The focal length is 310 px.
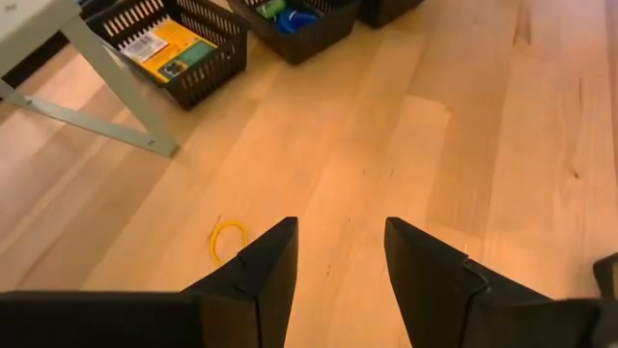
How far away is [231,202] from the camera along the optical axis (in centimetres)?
27.4

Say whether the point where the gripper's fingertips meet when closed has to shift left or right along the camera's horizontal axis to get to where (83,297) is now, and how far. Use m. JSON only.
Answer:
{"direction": "left", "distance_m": 0.036}

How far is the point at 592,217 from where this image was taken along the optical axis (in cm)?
24.9

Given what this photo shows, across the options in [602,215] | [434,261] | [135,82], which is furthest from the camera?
[135,82]

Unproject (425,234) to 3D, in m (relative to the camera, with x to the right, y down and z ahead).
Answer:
(0.033, 0.017, 0.091)

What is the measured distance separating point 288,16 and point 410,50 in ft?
0.485

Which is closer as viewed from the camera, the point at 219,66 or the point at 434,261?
the point at 434,261

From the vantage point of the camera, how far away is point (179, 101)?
310 mm

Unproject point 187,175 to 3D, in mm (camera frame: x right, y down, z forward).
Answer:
(-116, -2, 291)

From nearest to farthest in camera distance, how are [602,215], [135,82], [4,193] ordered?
1. [602,215]
2. [4,193]
3. [135,82]

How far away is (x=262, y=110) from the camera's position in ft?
1.068

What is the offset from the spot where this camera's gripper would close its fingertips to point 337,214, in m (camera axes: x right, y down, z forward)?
(0.011, 0.012, 0.154)

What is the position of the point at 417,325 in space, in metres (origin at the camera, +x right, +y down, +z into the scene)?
(0.027, 0.038, 0.080)

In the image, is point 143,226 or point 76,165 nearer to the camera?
point 143,226

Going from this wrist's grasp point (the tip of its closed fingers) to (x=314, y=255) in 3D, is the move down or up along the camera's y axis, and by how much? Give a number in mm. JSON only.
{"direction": "down", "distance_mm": 43}

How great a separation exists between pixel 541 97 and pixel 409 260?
32.4cm

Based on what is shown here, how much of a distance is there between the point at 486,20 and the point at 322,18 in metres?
0.212

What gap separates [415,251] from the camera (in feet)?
0.263

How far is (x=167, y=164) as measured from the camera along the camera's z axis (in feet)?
0.977

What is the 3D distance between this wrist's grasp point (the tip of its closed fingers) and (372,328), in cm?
14.3

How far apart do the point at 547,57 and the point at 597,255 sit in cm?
22.2

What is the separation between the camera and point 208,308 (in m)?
0.036

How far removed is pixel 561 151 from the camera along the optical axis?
0.920 feet

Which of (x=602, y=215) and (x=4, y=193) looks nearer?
(x=602, y=215)

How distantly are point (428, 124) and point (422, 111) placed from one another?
16mm

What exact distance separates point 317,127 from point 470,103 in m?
0.157

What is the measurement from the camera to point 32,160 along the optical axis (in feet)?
1.015
